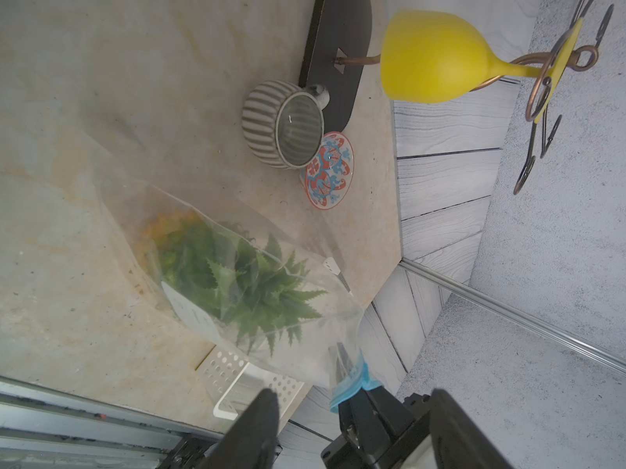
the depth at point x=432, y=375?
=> Its depth is about 0.751 m.
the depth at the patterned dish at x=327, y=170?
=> Its depth is about 0.465 m.
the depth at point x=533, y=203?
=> Its depth is about 0.545 m.
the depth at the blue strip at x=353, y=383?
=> Its depth is about 0.199 m.
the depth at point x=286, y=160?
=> Its depth is about 0.356 m.
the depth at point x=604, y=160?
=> Its depth is about 0.414 m.
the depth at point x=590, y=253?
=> Approximately 0.513 m.
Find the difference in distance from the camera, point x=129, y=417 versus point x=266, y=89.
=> Looks like 0.063 m.
